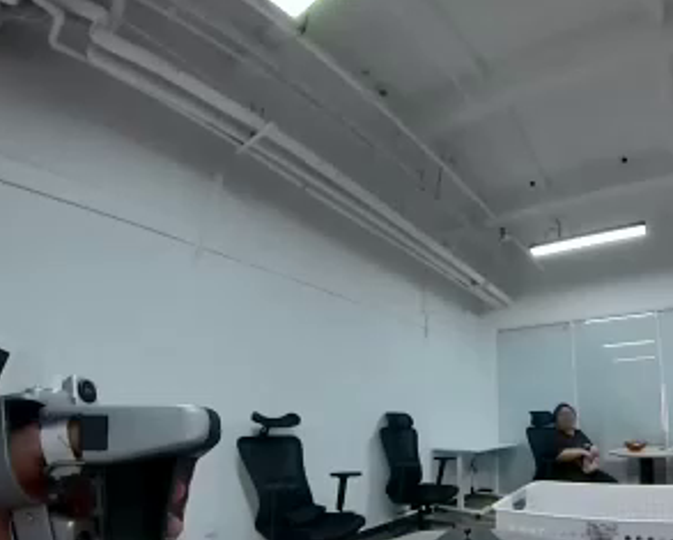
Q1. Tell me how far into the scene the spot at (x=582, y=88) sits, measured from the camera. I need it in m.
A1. 2.34

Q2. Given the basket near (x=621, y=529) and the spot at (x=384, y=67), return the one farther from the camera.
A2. spot at (x=384, y=67)

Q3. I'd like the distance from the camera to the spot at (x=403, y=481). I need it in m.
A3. 2.55

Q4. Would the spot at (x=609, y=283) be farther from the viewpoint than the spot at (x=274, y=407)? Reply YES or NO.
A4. YES

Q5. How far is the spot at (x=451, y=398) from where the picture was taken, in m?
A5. 3.66

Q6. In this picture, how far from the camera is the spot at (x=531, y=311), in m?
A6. 4.14

